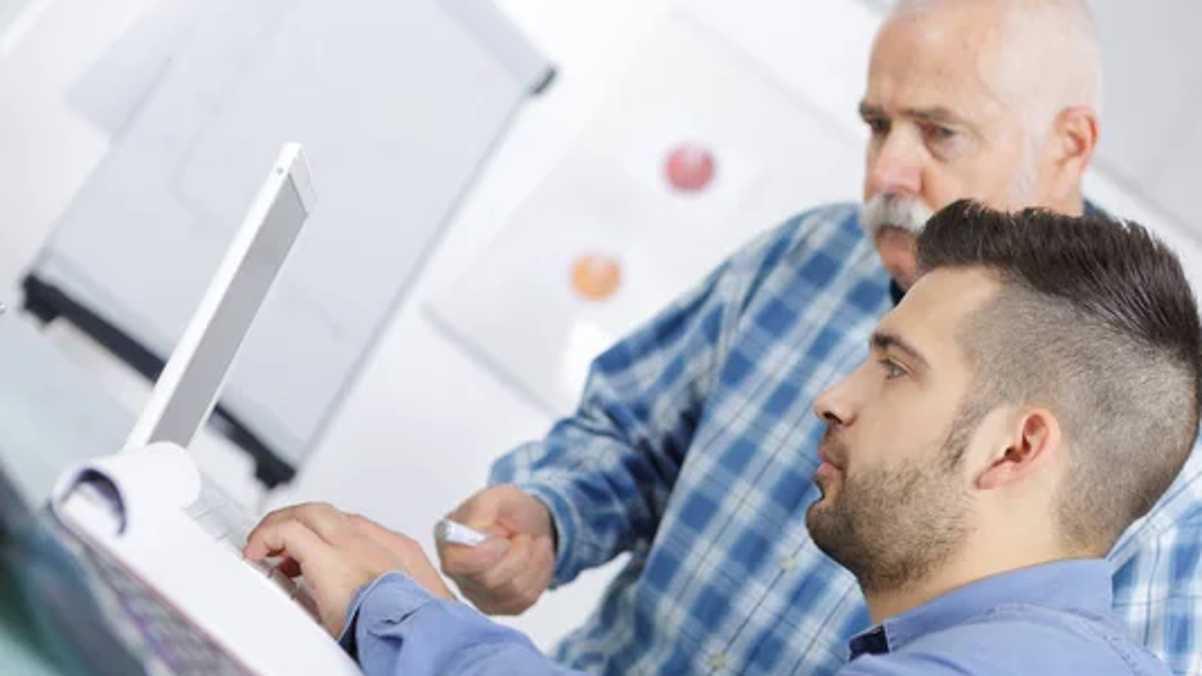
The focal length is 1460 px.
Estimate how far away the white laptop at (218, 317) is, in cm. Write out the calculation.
Edge pixels: (300, 148), (144, 450)
Real span: about 20.4 cm
Span in pixels = sqrt((300 - 144)^2 + (450 - 148)^2) = 340 px
Depth = focal length * real span / span in pixels = 1460 * 20.4 / 340 = 87.6 cm
